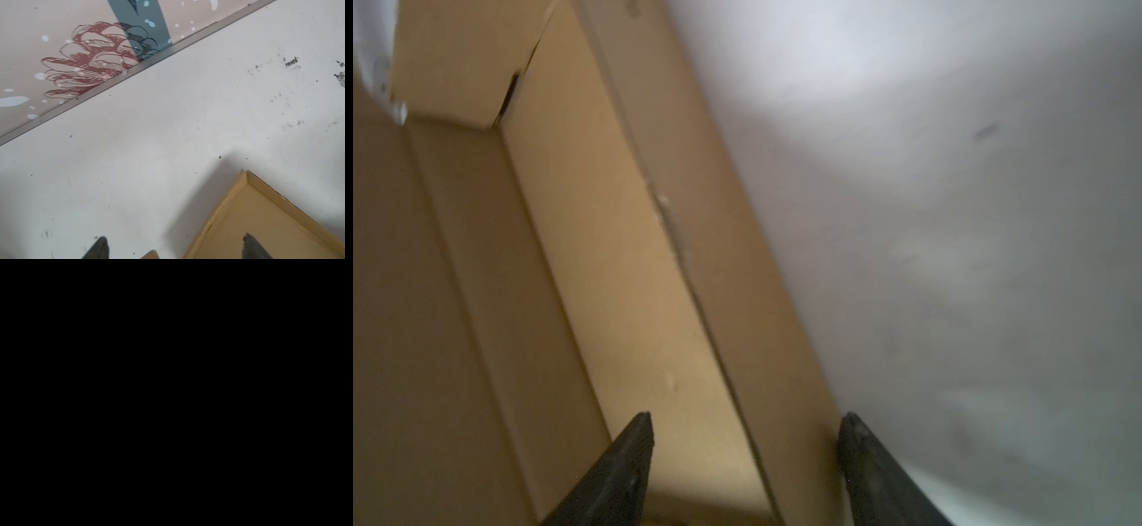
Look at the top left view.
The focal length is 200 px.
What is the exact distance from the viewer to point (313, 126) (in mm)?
334

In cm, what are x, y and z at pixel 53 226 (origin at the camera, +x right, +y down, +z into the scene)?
(-21.7, 16.5, 37.0)

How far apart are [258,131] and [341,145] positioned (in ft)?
0.404

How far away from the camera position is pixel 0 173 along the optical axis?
0.432 m

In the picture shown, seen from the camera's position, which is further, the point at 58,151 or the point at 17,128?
the point at 17,128

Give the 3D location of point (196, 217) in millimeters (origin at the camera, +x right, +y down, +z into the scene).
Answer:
(39, 132, 326)

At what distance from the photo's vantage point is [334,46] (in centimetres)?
37.3

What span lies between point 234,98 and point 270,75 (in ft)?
0.259

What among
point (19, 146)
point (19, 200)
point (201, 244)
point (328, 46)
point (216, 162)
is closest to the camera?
point (201, 244)

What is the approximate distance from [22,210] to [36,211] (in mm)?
34

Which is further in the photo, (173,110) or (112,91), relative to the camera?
(112,91)

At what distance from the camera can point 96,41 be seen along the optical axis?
40.5 centimetres

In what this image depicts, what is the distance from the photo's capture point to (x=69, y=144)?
0.421 m

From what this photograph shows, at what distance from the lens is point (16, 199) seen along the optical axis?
1.326 ft

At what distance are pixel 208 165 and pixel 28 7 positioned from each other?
37.4cm

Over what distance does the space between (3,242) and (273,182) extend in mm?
493

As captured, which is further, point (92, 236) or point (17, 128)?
point (17, 128)

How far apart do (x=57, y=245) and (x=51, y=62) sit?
0.319 metres

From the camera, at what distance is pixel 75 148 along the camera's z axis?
0.416 meters

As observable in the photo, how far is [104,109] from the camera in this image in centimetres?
43.2

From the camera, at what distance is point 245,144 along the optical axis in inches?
13.67

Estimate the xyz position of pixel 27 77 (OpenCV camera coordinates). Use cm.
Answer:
(-28.9, -9.7, 40.5)

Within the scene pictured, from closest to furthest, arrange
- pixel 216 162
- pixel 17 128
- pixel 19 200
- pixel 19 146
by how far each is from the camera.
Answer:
pixel 216 162
pixel 19 200
pixel 19 146
pixel 17 128
